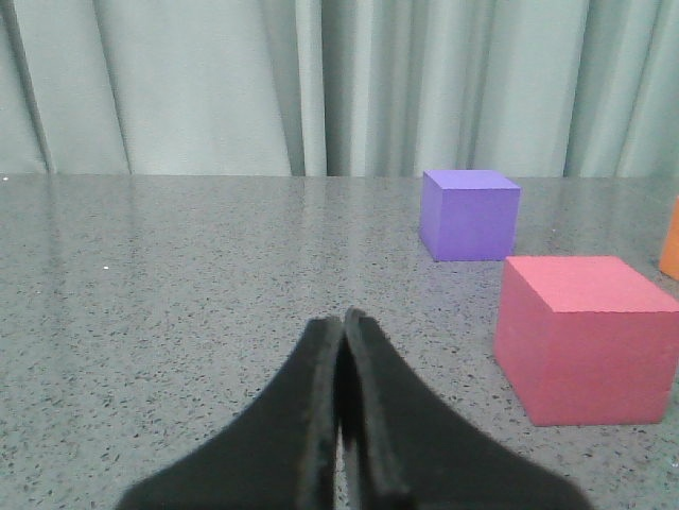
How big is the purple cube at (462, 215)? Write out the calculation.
True size ≈ 7.9 cm
Edges: (420, 215), (517, 215)
Size in pixels = 517 − 420 = 97 px
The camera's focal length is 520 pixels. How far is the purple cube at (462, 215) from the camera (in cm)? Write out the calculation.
Depth = focal length × true size / size in pixels = 520 × 7.9 / 97 = 42.4 cm
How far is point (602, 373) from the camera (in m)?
0.229
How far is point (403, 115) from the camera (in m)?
0.671
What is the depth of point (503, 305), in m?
0.276
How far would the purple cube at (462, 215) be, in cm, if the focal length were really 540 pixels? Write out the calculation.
Depth = focal length × true size / size in pixels = 540 × 7.9 / 97 = 44.0 cm
